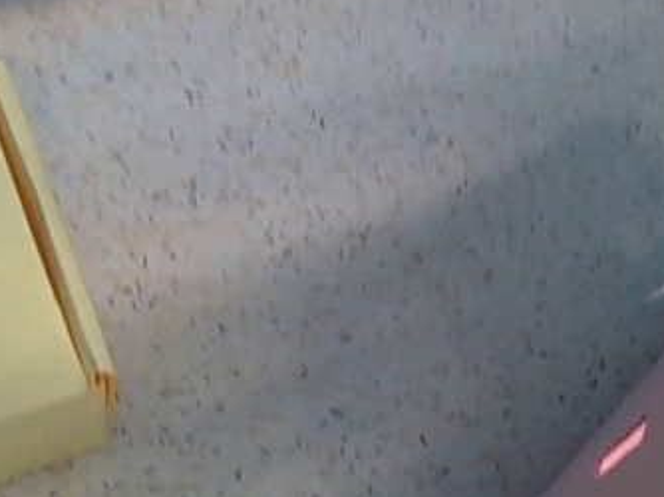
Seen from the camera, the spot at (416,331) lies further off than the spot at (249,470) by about 0.039 meters.
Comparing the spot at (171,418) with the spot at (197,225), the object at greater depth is the spot at (197,225).
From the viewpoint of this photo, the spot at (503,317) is 0.276 meters away.
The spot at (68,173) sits 0.258 meters from the camera.
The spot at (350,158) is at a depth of 0.294 meters.
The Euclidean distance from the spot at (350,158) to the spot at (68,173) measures 0.099 meters.
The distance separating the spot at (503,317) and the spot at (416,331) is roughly 0.036 meters.
